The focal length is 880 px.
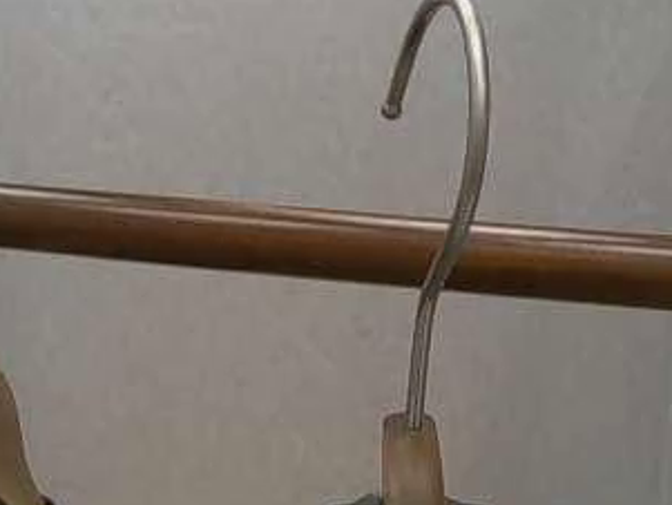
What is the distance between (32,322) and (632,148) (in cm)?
73.3

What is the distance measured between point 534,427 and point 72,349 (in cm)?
55.5

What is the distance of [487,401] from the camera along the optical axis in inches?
41.21

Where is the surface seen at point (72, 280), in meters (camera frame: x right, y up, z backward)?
(-0.289, -0.032, -0.969)

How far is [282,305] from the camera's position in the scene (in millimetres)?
1009

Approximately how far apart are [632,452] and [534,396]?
0.153 m

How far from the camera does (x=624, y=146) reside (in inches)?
41.97

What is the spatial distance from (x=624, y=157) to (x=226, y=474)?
2.008ft

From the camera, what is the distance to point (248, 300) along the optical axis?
1007mm

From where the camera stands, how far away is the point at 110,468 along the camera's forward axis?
0.982m

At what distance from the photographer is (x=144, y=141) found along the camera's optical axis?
97.2 cm

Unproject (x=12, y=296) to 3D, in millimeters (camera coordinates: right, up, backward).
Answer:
(-351, -48, -956)

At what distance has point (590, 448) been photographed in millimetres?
1067

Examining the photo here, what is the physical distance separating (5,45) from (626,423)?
2.768 feet

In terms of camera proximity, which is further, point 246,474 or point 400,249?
point 246,474

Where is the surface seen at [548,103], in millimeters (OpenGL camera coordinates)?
(254, 176, -1047)

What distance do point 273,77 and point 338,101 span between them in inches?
3.01

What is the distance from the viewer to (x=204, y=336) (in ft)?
3.260

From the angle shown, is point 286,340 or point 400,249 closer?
point 400,249

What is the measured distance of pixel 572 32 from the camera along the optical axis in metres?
1.032

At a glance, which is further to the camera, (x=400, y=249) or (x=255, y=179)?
(x=255, y=179)
